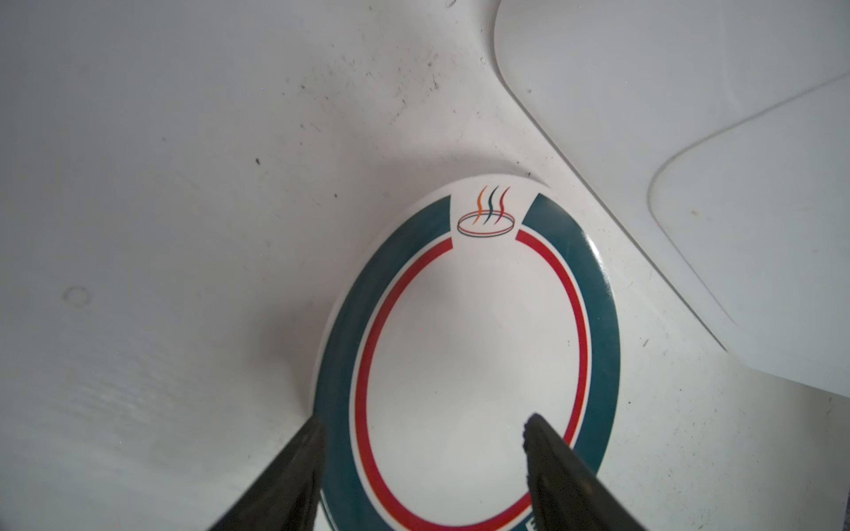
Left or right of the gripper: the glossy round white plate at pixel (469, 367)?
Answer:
right
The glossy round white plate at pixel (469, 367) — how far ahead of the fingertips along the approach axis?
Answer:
0.05 m
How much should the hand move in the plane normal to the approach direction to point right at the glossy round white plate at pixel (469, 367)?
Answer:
right 0.02 m, then down 0.02 m
